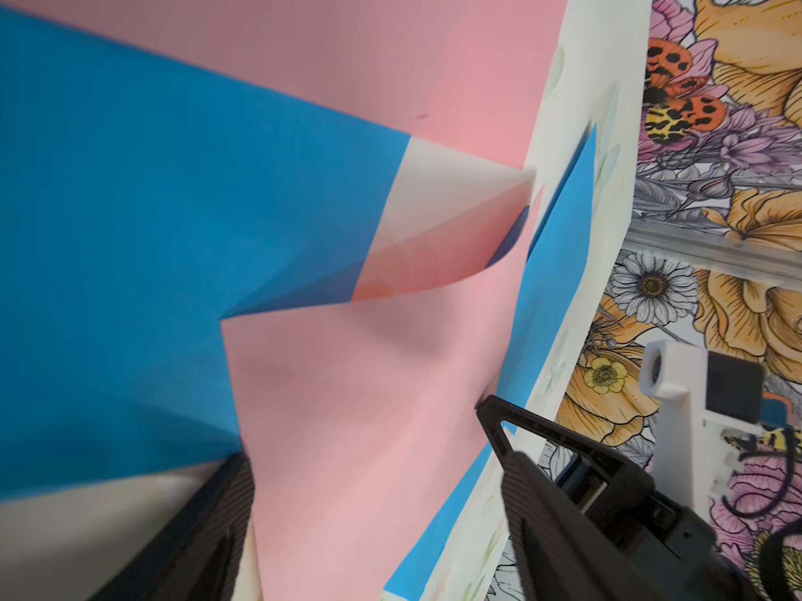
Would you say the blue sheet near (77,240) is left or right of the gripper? Easy: left.
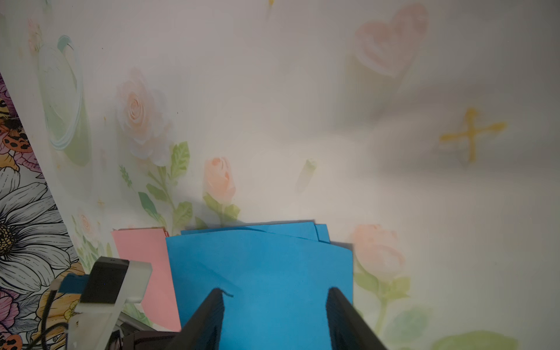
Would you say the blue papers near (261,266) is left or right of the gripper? Easy: left.
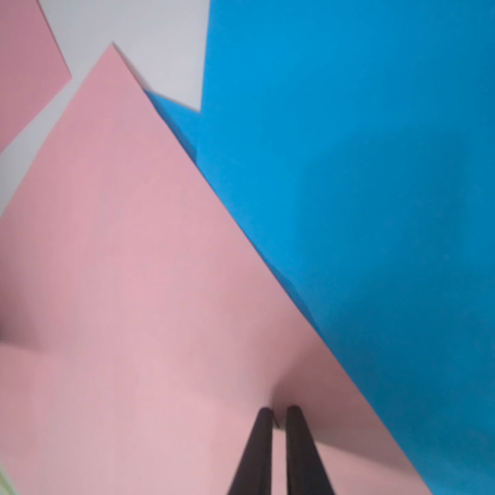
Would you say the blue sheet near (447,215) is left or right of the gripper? Easy: right.
